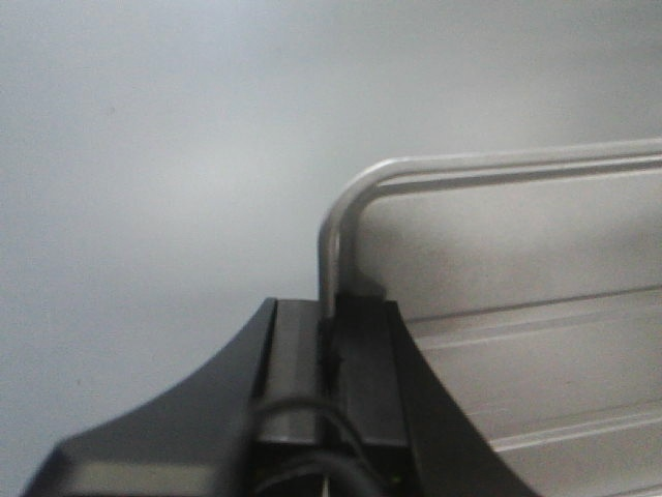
[request] In terms of distance to the camera, which is greater: the point at (357, 347) or the point at (622, 152)?
[reply] The point at (622, 152).
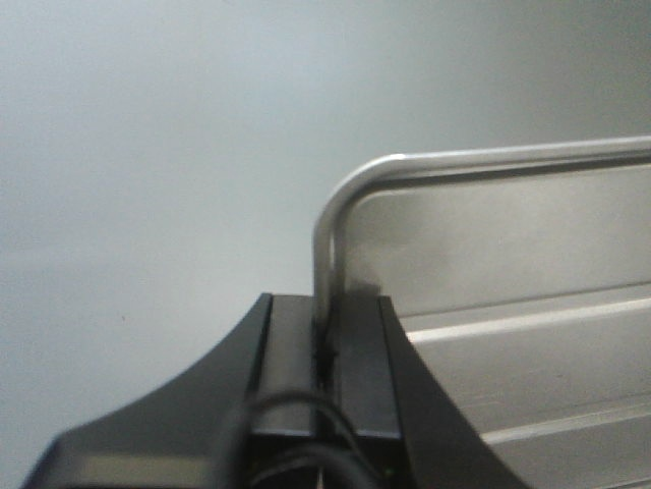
[request] In terms of distance to the camera, which is greater: the point at (514, 403) or the point at (288, 366)?
[reply] The point at (514, 403).
